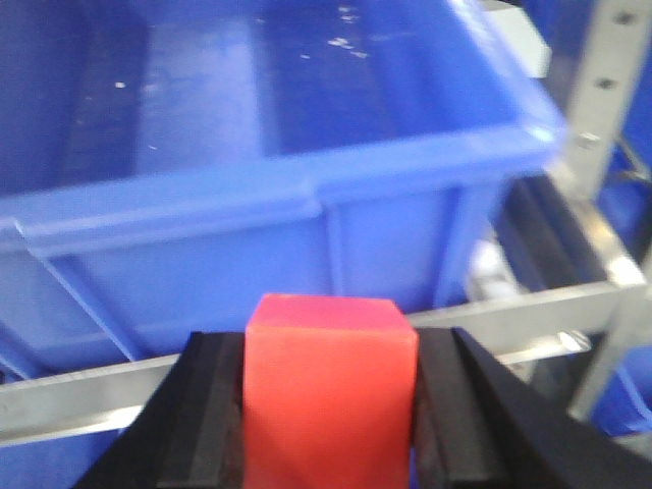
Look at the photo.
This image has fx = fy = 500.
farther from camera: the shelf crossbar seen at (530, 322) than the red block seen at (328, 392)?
yep
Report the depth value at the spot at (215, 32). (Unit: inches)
24.2
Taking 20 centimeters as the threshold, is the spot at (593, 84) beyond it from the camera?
yep
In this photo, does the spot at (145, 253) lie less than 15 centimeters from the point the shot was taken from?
nope
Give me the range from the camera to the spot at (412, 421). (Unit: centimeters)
10.3
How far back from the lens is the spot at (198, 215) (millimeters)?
216
